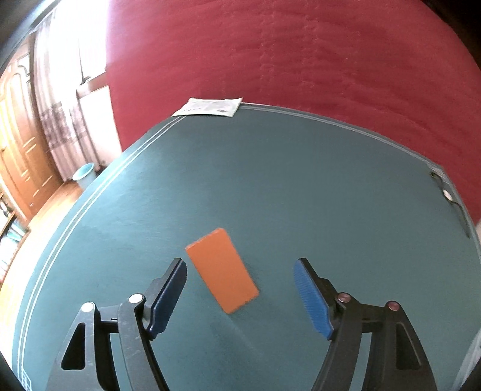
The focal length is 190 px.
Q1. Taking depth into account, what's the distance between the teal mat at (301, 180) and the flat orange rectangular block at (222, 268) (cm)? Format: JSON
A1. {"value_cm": 15.1}

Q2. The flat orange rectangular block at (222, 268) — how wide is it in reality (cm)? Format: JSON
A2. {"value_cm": 2.9}

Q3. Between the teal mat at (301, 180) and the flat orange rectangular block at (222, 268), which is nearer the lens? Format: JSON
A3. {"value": "flat orange rectangular block"}

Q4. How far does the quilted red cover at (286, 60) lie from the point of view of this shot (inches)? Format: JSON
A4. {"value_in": 12.5}

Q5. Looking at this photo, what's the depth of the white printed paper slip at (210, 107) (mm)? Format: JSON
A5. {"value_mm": 369}

